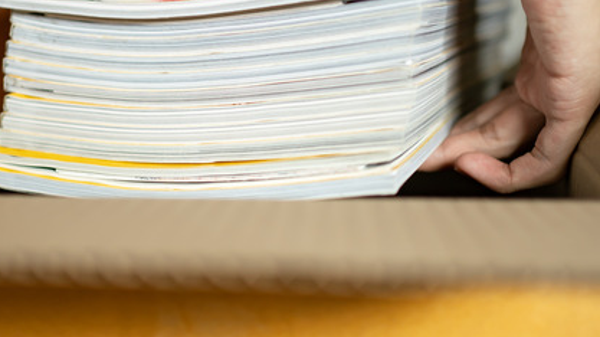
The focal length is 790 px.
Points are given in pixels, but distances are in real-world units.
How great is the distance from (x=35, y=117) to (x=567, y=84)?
0.39 metres

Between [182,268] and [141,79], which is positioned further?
[141,79]

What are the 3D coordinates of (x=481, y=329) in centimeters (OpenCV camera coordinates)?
(11, 10, 48)

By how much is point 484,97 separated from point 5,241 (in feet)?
1.98

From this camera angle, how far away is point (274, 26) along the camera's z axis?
543mm

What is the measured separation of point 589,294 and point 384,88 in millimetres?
182

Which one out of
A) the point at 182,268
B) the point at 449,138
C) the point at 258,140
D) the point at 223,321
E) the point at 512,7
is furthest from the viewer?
the point at 512,7

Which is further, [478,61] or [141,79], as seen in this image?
[478,61]

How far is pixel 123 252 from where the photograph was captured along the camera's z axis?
34 cm

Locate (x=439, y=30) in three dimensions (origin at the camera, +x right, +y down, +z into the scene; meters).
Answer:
(0.11, -0.11, 0.63)

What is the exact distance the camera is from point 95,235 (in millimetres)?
363

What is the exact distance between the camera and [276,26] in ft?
1.78

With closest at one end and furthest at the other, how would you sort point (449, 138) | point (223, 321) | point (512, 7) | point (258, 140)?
point (223, 321)
point (258, 140)
point (449, 138)
point (512, 7)

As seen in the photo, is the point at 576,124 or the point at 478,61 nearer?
the point at 576,124

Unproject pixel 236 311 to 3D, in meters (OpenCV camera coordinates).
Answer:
(-0.04, 0.09, 0.47)

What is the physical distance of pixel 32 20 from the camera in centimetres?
56

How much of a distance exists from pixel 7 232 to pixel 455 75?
0.46 metres

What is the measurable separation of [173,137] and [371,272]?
10.4 inches

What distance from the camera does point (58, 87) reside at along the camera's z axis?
1.89 feet

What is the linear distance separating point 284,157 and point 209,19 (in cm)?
11

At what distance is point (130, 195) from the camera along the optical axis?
54cm

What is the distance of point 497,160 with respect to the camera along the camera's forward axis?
2.19ft

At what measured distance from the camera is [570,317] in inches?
19.1
